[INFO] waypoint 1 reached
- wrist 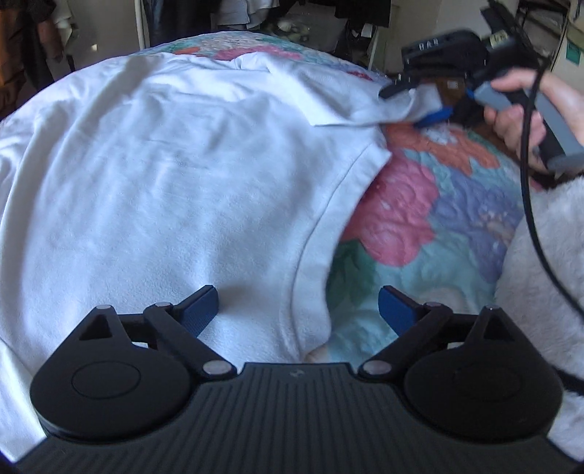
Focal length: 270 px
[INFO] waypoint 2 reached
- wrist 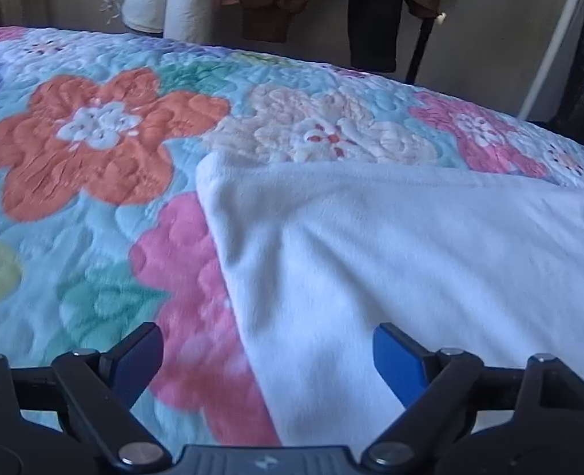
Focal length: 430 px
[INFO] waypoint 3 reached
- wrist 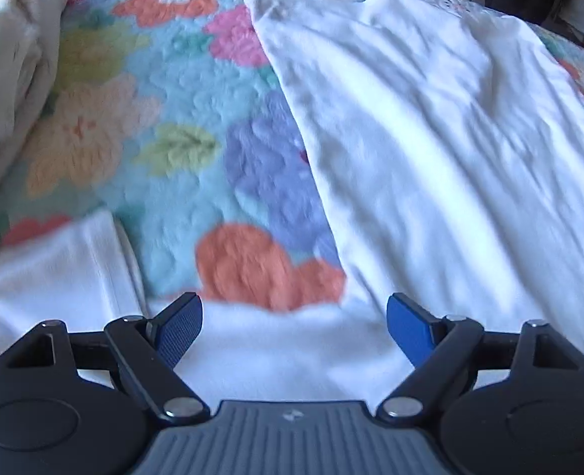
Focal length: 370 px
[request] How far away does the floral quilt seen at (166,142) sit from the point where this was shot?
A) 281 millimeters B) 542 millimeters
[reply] A
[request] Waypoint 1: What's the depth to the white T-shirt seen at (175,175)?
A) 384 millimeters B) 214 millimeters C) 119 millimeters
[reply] B
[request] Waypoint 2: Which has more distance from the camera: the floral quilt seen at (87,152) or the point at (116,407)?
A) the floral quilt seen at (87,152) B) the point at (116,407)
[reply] A
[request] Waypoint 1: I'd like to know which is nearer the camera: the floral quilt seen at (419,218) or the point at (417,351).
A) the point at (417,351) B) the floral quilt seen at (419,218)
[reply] A
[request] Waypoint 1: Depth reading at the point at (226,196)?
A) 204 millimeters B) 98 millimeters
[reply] A
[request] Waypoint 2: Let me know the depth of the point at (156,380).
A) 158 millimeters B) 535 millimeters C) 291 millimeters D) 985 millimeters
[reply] A
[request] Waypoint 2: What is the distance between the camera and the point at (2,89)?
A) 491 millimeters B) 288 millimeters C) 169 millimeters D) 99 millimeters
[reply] B
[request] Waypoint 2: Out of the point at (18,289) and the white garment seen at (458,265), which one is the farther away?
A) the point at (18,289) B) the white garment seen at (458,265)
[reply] B
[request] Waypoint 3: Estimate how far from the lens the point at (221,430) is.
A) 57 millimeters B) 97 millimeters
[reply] A
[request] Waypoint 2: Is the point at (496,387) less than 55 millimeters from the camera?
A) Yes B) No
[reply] B
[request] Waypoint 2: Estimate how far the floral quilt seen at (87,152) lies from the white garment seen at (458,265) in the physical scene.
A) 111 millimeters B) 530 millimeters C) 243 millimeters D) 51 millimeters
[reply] C
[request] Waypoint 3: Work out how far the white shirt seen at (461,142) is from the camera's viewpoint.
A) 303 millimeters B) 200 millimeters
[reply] A
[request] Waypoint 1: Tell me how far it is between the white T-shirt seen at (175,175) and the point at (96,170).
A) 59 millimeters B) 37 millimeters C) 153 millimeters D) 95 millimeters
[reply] D
